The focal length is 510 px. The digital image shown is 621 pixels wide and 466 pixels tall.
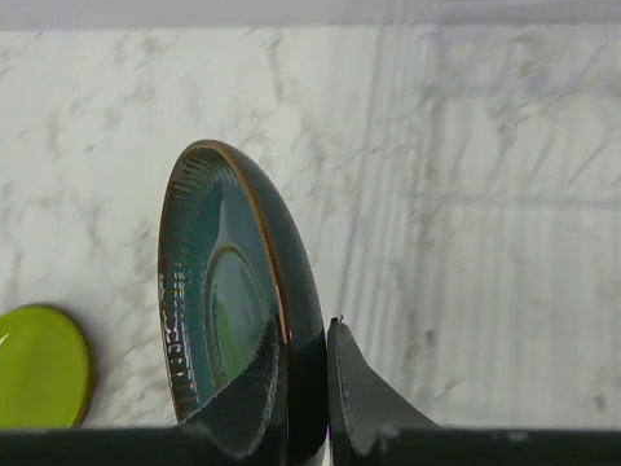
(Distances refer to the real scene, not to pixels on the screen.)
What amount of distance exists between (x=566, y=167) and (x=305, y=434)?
0.397m

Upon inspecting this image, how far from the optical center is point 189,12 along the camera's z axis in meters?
0.597

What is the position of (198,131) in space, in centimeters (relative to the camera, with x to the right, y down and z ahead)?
(-12.0, -10.8, 55.0)

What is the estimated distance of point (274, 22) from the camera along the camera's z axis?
0.579 m

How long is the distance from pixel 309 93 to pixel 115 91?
0.244m

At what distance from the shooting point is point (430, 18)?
20.47 inches

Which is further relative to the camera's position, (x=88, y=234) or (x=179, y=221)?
(x=88, y=234)

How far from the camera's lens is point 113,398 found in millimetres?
455

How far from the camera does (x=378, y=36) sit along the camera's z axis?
0.534 m

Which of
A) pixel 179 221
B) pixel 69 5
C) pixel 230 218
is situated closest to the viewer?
pixel 230 218

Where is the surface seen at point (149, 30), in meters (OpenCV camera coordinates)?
(-0.197, -0.247, 0.635)

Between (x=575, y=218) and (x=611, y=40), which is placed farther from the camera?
(x=611, y=40)

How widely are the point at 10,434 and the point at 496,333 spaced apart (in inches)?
15.60

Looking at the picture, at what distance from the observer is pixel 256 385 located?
0.095 meters

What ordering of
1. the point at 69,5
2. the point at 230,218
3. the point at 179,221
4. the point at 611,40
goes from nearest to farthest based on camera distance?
the point at 230,218
the point at 179,221
the point at 611,40
the point at 69,5

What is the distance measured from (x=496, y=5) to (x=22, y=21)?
59.5cm

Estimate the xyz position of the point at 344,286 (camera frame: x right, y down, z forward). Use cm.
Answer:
(3.0, 4.7, 43.7)

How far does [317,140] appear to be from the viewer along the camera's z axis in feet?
1.655

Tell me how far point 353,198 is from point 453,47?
185 millimetres

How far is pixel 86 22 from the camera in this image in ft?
2.157

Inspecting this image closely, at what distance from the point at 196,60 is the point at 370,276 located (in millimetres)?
337

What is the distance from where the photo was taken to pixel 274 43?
57.0cm

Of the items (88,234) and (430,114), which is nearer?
(430,114)
